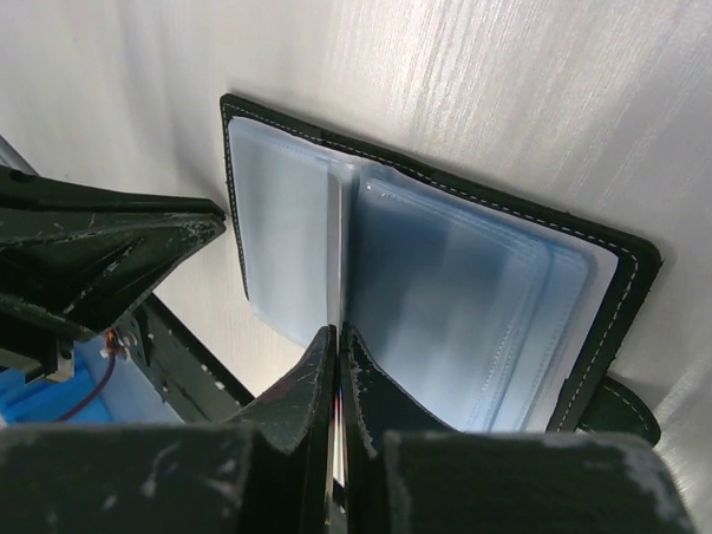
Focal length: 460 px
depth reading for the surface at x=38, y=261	190 mm.
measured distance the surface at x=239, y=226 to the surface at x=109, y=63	125 mm.
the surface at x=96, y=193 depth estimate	196 mm.
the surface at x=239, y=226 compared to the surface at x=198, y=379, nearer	The surface at x=239, y=226.
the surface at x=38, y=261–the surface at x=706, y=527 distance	245 mm.
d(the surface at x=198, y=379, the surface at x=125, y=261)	171 mm.
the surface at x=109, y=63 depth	240 mm.
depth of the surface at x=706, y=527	120 mm.
